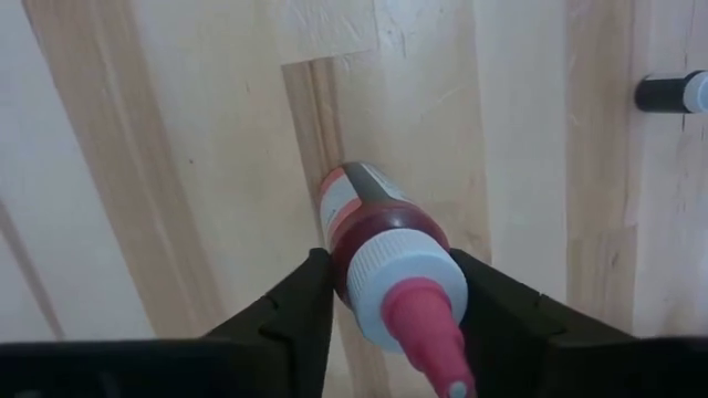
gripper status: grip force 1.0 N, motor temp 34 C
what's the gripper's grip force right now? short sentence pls The grip force is 1.0 N.
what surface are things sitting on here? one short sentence They're on a light wood surface with darker brown strips.
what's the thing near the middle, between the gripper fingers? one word Bottle
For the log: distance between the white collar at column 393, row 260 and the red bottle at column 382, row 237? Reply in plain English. Estimated: 10 millimetres.
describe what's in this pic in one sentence Two black gripper fingers are around a red bottle with a white ribbed cap and pink tip, with a small dark cylinder with a pale end off to the upper right.
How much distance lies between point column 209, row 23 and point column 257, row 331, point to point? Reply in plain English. Close to 133 millimetres.
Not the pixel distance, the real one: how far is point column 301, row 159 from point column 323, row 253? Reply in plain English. approx 72 millimetres
